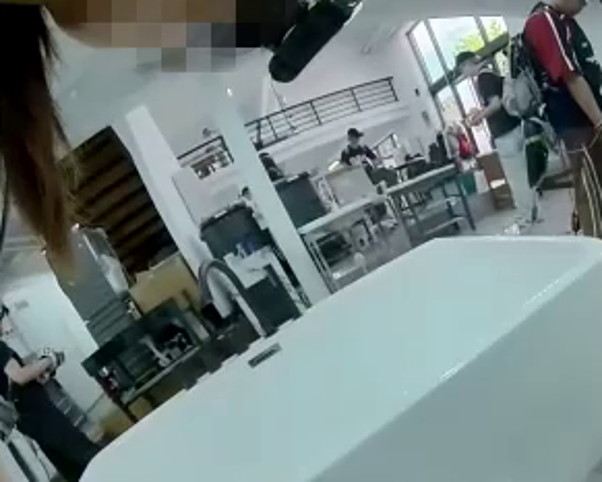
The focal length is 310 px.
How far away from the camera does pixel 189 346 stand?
3.048 meters

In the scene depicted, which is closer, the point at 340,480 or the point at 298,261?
the point at 340,480

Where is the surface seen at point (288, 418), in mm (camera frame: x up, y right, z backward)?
(-535, -72, -896)

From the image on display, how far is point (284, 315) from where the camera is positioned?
8.800 ft

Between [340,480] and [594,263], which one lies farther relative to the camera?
[594,263]

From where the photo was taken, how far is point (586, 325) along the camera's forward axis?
37.6cm

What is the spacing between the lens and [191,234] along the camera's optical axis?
345.4 cm

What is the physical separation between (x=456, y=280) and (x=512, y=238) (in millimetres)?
268

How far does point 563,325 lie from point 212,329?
318.0cm

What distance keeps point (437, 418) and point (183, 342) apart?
10.509 feet

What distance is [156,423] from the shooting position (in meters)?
0.921

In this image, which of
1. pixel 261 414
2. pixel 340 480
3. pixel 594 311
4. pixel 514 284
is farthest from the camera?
pixel 261 414

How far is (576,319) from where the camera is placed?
372 millimetres

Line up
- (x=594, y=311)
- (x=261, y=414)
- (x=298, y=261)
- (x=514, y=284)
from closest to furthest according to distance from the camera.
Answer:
(x=594, y=311) → (x=514, y=284) → (x=261, y=414) → (x=298, y=261)

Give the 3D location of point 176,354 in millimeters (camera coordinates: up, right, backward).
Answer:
(-988, -1221, -2969)

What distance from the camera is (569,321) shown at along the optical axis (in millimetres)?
368

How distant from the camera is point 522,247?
2.089 feet

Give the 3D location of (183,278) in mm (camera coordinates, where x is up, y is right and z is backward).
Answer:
(-308, -1109, -3103)

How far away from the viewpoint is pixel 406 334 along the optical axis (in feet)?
3.173

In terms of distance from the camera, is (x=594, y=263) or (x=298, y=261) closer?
(x=594, y=263)

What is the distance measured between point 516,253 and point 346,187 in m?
3.137

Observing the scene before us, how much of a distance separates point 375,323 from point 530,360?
625 mm

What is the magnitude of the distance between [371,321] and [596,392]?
0.692m
